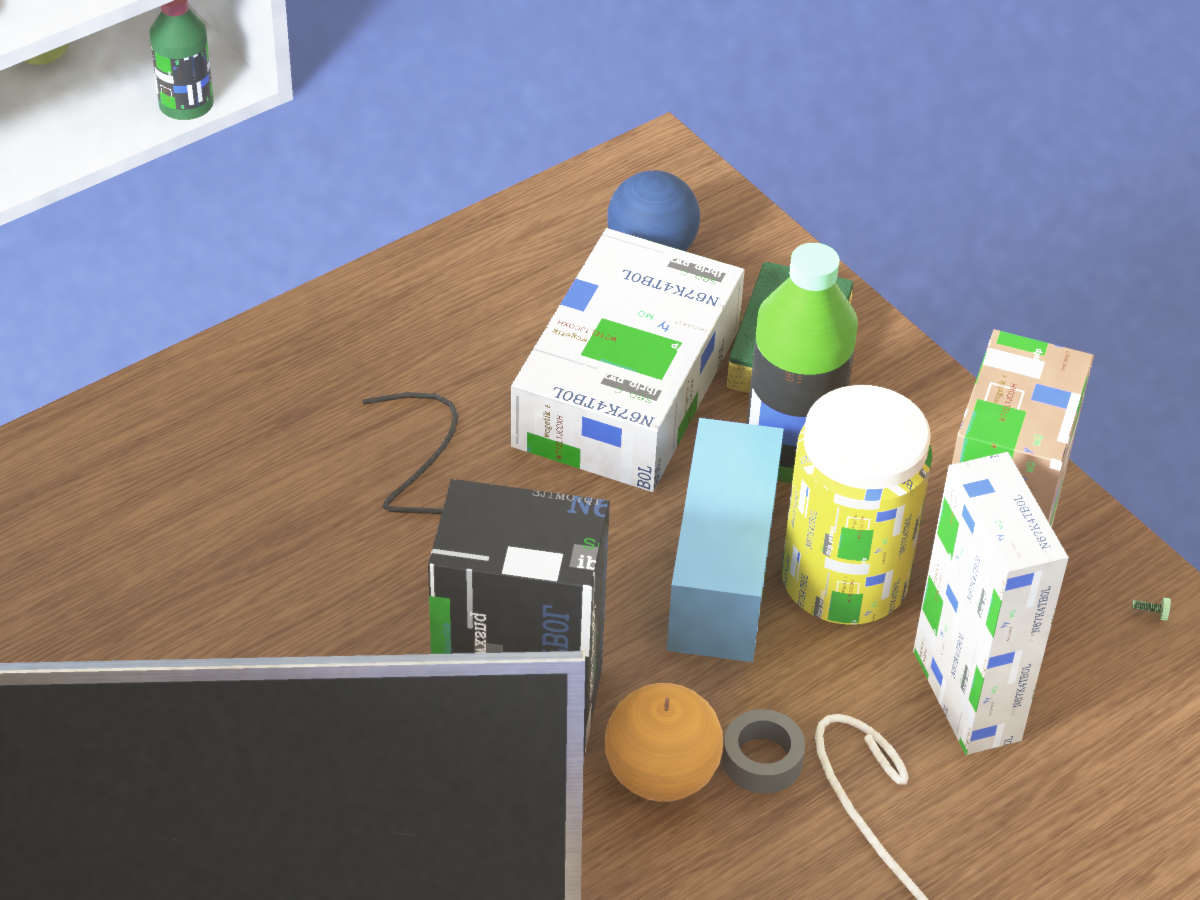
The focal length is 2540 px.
Query: Camera-to-point at <797, 760> range? (Unit: centimetres)
Result: 152 cm
Query: Camera-to-box near <988, 601> range? (Unit: centimetres)
Result: 146 cm
Query: Camera-to-point at <66, 862> range? (Unit: centimetres)
Result: 138 cm
Query: Camera-to-point at <732, 846> range? (Unit: centimetres)
Result: 150 cm
Query: Camera-to-point at <89, 726> range? (Unit: centimetres)
Result: 132 cm
Query: Camera-to-point at <863, 376> range? (Unit: centimetres)
Result: 176 cm
Query: More than 80 cm between the camera and the point at <836, 554>? Answer yes or no.
Result: Yes
